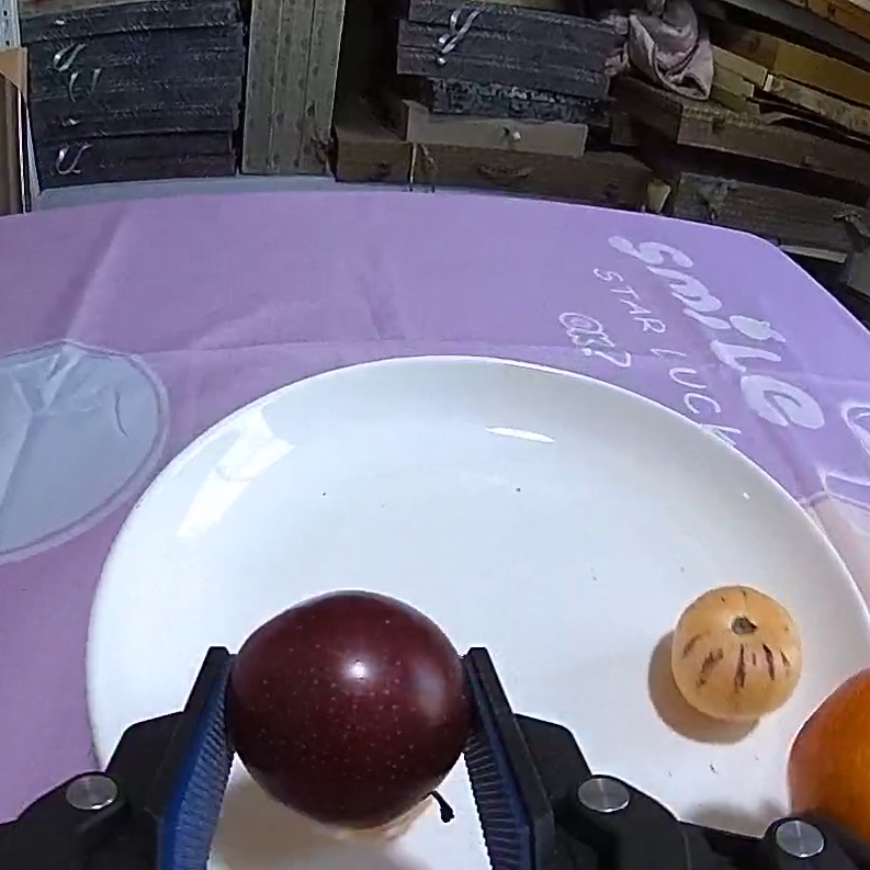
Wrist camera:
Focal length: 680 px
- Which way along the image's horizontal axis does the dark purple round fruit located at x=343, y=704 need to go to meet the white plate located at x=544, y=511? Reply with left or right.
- Right.
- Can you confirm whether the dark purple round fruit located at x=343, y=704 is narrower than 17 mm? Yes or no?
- No.
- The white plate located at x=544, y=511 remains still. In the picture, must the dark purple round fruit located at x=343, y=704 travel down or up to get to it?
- Up.
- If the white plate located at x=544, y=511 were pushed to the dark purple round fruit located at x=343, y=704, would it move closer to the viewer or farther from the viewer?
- Closer.
